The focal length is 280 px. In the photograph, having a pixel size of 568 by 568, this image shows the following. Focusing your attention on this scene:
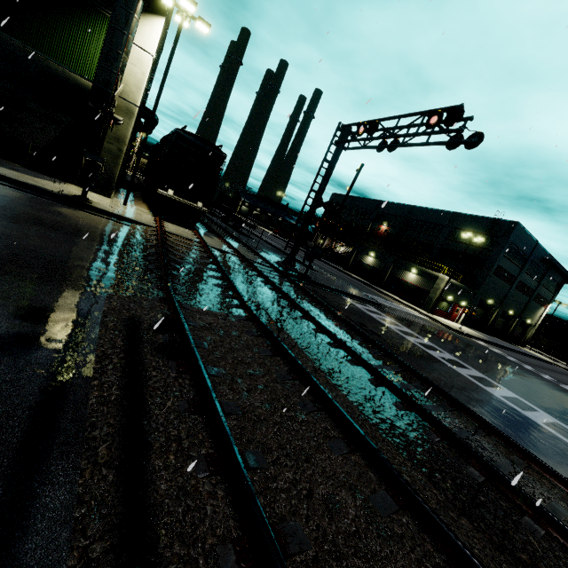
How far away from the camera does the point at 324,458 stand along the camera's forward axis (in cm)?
362

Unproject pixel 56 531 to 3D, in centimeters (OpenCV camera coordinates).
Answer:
(-163, 177, 203)

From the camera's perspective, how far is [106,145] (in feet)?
47.8

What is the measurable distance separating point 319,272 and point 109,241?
61.9 feet

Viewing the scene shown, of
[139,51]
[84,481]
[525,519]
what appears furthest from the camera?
[139,51]

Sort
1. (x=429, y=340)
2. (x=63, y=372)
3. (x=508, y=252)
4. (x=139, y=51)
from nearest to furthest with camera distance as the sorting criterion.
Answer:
1. (x=63, y=372)
2. (x=139, y=51)
3. (x=429, y=340)
4. (x=508, y=252)

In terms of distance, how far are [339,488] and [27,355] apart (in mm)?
4005

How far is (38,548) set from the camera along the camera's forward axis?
75.5 inches

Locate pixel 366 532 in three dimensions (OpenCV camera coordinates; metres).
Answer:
(0.82, 2.49, 2.85)

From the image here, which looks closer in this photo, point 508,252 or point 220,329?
point 220,329

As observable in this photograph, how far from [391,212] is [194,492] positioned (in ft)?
188

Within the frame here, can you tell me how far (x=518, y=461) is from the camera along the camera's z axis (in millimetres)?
5734

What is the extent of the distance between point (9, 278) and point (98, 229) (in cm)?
568

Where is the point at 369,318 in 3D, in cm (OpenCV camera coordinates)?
(473, 189, 1567)

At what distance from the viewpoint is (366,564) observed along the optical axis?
8.33ft

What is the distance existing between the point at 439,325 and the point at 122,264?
2963 centimetres

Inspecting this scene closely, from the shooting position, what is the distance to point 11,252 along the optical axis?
5.66 metres

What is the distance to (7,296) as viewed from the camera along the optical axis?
430 centimetres

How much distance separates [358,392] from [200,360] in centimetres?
351

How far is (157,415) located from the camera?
3.19 metres

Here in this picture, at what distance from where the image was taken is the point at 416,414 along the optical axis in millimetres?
5945

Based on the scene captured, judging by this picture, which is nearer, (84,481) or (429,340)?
(84,481)
